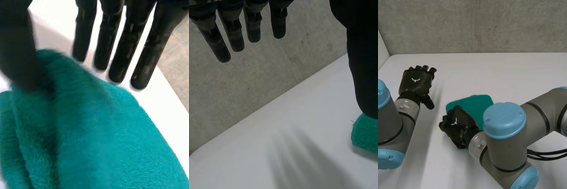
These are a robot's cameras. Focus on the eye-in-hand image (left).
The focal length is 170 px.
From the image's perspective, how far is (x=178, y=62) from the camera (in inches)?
29.25

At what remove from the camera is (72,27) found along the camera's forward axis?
0.545 meters

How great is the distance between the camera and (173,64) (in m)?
0.759

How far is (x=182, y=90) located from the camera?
2.309 feet

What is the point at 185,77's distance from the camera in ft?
2.320

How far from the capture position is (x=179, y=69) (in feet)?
2.404

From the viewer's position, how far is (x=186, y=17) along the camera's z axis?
766 mm

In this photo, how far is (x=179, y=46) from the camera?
29.88 inches
